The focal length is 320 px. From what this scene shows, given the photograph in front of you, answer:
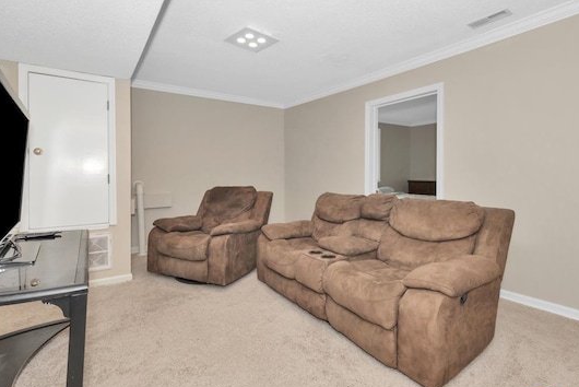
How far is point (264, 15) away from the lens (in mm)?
2573

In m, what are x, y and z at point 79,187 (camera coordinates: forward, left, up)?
(3.11, 2.00, 0.06)

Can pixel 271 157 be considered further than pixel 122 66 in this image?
Yes

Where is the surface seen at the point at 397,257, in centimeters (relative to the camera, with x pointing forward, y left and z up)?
(245, -82, -49)

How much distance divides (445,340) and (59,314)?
273cm

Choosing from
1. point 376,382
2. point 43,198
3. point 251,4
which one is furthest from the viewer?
point 43,198

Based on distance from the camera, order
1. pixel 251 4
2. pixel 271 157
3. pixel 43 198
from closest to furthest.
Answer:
pixel 251 4 → pixel 43 198 → pixel 271 157

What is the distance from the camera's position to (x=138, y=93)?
4394mm

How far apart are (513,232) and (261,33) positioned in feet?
9.20

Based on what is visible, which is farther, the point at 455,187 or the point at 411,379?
the point at 455,187

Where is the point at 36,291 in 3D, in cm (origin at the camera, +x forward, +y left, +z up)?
(101, 78, -30)

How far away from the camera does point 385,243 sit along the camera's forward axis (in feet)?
8.57

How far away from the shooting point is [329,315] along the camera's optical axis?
2.21 meters

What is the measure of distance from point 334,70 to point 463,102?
1.51 meters

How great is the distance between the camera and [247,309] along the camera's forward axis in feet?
8.48

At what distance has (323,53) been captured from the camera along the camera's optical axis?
335cm

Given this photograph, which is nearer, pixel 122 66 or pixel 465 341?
pixel 465 341

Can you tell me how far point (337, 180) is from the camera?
4.62 meters

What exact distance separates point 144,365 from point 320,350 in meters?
1.03

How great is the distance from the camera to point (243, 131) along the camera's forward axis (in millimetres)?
5290

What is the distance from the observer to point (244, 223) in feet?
11.0

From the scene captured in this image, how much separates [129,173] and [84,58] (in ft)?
3.61

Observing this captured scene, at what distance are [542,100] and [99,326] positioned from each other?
3.80 metres
